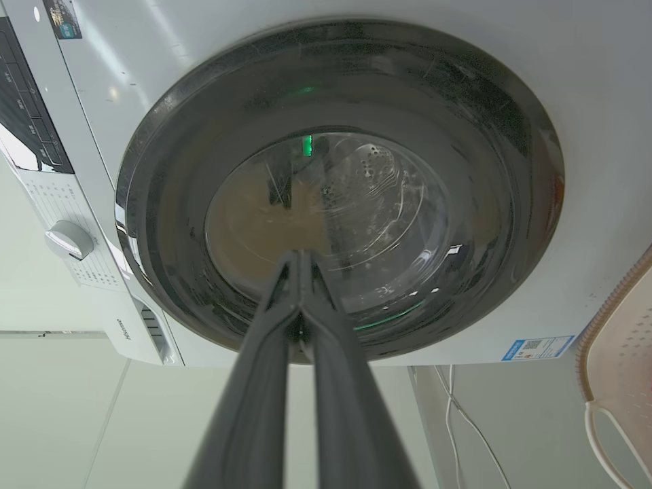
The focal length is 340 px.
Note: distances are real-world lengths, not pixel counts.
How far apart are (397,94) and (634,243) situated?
0.448 m

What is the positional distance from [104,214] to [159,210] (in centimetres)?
11.3

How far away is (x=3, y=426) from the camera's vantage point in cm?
114.6

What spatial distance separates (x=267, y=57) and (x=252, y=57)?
13mm

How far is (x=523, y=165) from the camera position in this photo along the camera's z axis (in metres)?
0.347

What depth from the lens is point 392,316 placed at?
52.5 cm

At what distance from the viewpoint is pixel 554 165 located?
0.350 meters

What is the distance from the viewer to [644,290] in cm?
40.7

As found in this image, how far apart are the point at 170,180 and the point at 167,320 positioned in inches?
10.92

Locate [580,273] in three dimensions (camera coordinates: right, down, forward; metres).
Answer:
(0.378, 0.043, 0.525)

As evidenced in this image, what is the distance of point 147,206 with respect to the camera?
0.338 meters

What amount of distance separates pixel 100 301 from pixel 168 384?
3.344 ft

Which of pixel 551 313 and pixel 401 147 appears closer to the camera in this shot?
pixel 401 147

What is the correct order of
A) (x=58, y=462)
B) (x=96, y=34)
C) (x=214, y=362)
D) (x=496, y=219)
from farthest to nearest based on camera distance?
(x=58, y=462), (x=214, y=362), (x=496, y=219), (x=96, y=34)

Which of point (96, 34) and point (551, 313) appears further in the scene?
point (551, 313)

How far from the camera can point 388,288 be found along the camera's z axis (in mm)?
522

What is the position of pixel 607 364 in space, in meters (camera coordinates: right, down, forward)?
(0.383, 0.164, 0.478)

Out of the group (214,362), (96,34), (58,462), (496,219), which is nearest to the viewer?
(96,34)

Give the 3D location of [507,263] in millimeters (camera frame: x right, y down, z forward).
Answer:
(223, 24, 433)

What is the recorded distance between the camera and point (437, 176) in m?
0.372

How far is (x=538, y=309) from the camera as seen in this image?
56.6cm

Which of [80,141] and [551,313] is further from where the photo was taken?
[551,313]

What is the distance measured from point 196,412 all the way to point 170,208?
1.196 m
